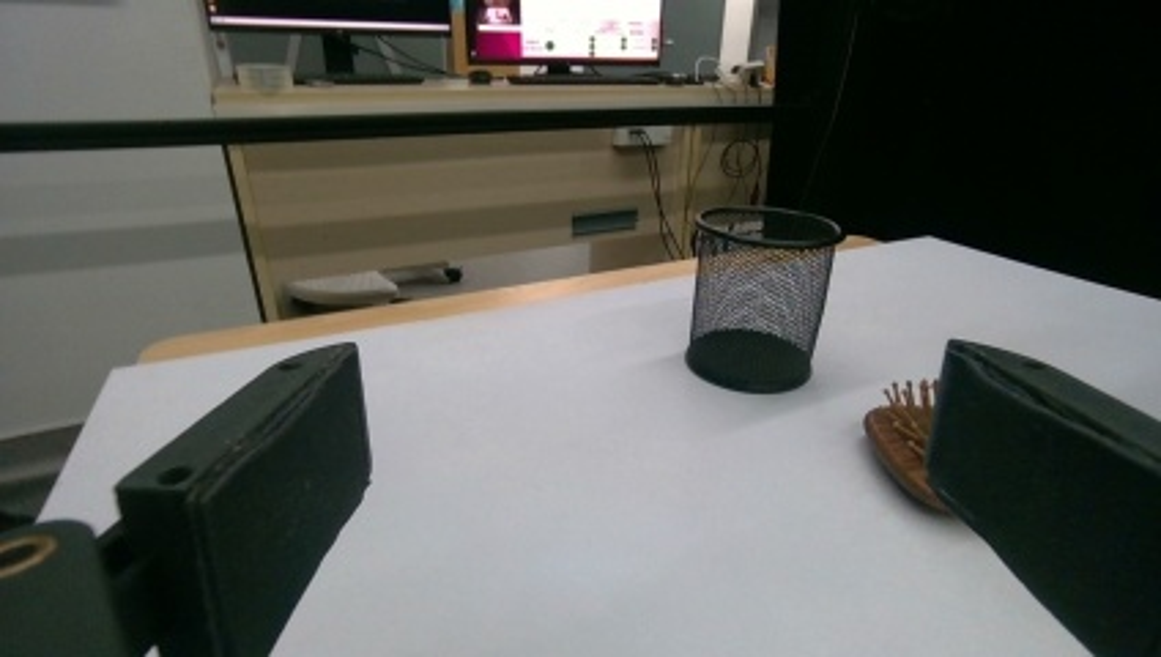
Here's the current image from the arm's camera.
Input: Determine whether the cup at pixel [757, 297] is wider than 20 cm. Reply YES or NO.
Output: NO.
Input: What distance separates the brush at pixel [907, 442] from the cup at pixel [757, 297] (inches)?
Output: 4.3 in.
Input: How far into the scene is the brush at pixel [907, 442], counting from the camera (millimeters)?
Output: 294 mm.
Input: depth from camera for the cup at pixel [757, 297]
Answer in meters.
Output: 0.348 m.
